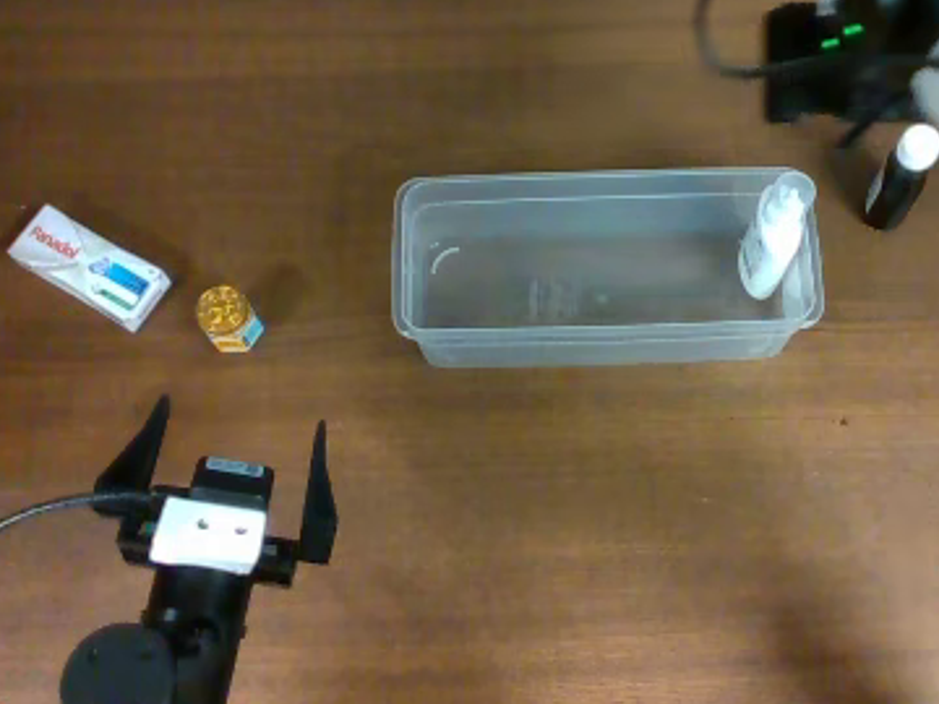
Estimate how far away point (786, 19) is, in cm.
70.2
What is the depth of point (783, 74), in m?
0.701
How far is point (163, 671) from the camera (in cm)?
59.7
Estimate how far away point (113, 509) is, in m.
0.701
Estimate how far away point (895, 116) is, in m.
0.703
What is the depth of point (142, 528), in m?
0.688
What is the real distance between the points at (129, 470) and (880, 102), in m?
0.492
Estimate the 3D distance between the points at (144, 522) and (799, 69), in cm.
46.4
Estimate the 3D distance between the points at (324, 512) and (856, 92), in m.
0.398
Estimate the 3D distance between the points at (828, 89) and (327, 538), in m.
0.405
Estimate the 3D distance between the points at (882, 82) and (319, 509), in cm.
40.8
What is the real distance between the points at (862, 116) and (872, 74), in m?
0.080
